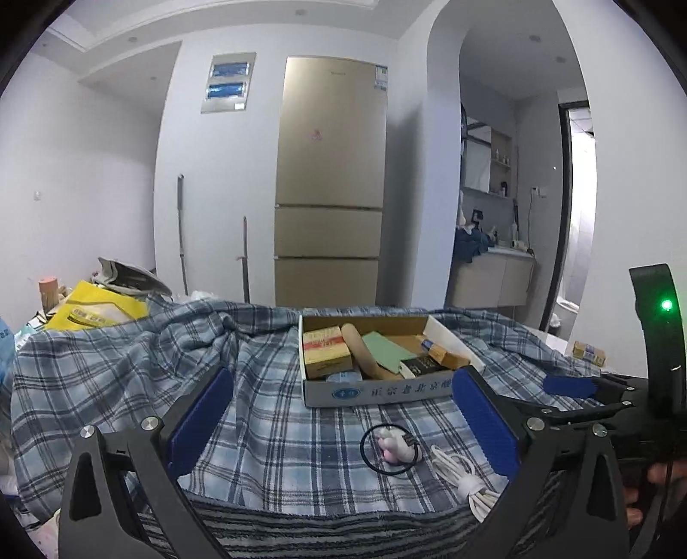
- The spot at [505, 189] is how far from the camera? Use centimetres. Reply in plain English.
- The depth of the spot at [505, 189] is 184.0 centimetres.
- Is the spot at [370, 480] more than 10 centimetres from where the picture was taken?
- yes
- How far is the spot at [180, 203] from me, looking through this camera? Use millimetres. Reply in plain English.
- The estimated depth of the spot at [180, 203] from the camera is 1463 millimetres.
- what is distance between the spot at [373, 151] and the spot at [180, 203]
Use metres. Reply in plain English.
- Taking depth into account, the spot at [373, 151] and the spot at [180, 203] are 1.281 metres apart.
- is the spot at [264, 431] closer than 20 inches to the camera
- yes
